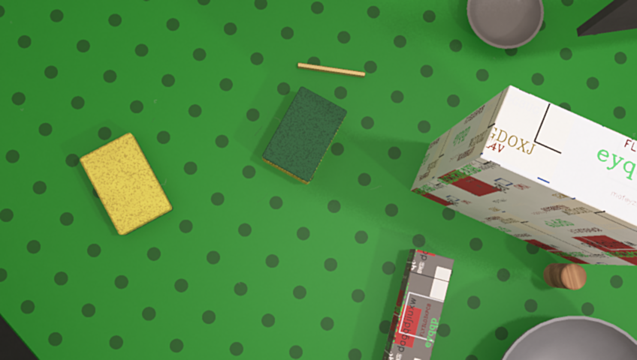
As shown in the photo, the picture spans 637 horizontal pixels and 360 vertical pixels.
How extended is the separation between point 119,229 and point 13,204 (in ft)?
0.41

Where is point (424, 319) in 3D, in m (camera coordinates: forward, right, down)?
(0.765, 0.110, 0.145)

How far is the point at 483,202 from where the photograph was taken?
2.295 feet

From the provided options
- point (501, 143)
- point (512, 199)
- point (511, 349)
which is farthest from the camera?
point (511, 349)

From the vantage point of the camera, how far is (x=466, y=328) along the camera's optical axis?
2.633ft

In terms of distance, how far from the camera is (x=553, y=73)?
0.84 meters

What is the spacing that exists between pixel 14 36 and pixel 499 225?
1.847 feet

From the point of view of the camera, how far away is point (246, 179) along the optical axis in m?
0.81

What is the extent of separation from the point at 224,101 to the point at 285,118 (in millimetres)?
79

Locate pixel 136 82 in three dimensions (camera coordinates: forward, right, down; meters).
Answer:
(0.810, -0.199, -0.107)

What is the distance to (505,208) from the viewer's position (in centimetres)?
67.9

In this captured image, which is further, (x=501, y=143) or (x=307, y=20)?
(x=307, y=20)

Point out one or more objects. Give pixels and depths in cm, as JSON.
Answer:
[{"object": "sponge", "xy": [303, 135], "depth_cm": 78.1}, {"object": "box", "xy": [539, 178], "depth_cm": 53.3}]

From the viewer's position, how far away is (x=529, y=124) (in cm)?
53.6

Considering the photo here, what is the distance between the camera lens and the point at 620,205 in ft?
1.75

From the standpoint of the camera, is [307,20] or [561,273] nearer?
[561,273]

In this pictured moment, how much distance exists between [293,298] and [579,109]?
1.260ft

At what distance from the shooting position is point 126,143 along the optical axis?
0.78 meters
